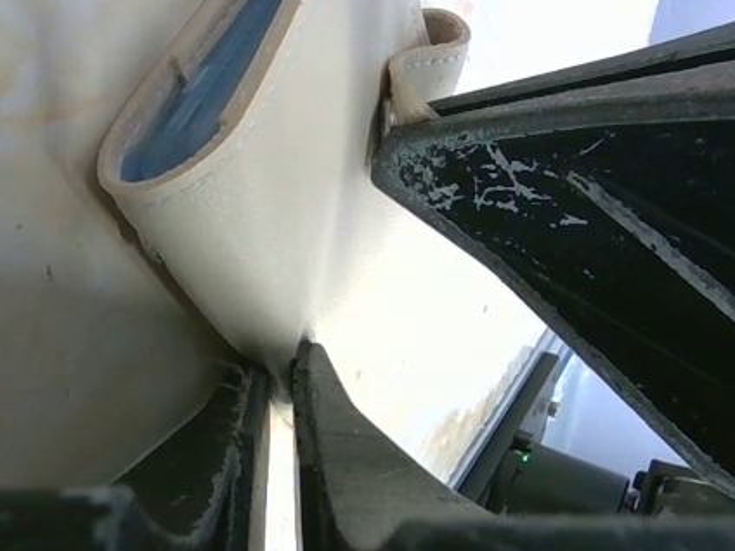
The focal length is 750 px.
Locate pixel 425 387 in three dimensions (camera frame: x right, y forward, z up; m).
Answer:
(0.020, 0.271, -0.040)

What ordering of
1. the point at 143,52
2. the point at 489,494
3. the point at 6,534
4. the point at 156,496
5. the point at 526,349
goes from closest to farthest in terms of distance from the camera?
the point at 6,534, the point at 156,496, the point at 143,52, the point at 489,494, the point at 526,349

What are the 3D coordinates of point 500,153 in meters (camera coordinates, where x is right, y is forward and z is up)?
(0.021, 0.123, 0.020)

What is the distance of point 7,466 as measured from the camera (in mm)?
98

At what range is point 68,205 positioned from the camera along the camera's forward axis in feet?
0.311

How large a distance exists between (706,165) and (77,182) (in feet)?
0.279

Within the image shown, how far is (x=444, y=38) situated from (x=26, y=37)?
0.094 m

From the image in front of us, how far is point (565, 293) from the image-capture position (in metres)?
0.130

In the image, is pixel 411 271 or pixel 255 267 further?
pixel 411 271

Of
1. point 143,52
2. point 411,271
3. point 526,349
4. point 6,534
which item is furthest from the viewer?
point 526,349

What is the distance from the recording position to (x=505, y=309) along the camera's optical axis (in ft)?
1.162

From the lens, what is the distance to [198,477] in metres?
0.080

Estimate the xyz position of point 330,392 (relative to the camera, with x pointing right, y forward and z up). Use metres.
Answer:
(-0.006, 0.114, -0.018)

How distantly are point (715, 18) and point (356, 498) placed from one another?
22.69 inches

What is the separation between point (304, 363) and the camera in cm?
13.0

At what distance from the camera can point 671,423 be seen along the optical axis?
0.398 feet

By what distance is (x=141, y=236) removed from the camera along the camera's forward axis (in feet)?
0.346

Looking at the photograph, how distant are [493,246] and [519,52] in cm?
14.6

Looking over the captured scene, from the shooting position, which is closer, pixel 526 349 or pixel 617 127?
pixel 617 127

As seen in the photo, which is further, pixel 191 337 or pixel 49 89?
pixel 191 337

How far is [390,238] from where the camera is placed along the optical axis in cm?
17.8

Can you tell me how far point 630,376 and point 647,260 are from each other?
0.063 feet
